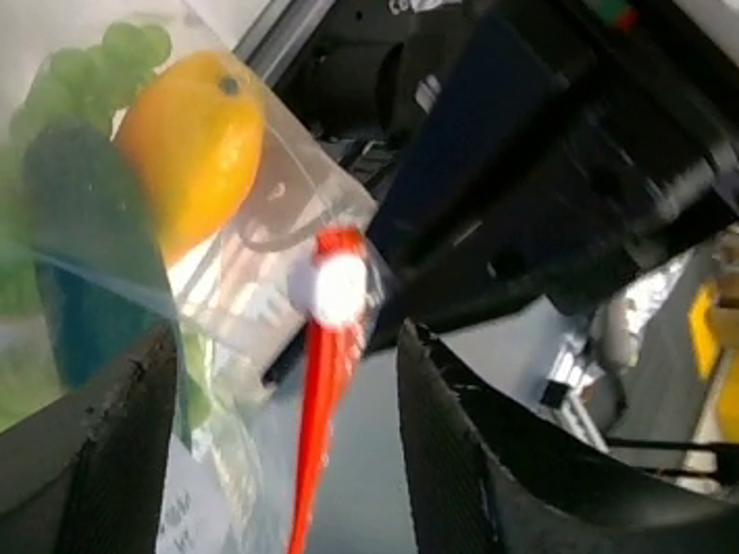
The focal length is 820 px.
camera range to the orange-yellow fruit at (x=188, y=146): 29.5 cm
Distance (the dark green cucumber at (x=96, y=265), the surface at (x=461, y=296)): 14.4 cm
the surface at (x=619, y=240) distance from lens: 16.1 cm
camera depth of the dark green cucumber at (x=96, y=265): 27.7 cm
